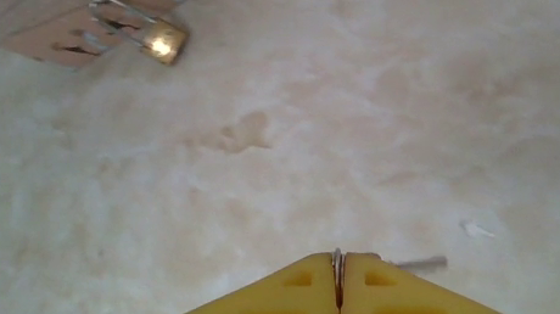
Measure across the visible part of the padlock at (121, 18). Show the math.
Actual size ≈ 7.7 cm
Edge pixels: (89, 1), (180, 50)
Size in pixels = √((180 - 89)² + (50 - 1)²) = 103 px
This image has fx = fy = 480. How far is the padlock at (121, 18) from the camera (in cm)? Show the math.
Depth = focal length · actual size / size in pixels = 480 · 7.7 / 103 = 35.9 cm
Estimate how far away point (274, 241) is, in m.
0.285
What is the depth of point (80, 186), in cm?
39.6
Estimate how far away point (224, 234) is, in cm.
30.5
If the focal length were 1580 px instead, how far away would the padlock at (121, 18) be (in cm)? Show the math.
Depth = focal length · actual size / size in pixels = 1580 · 7.7 / 103 = 118.1 cm
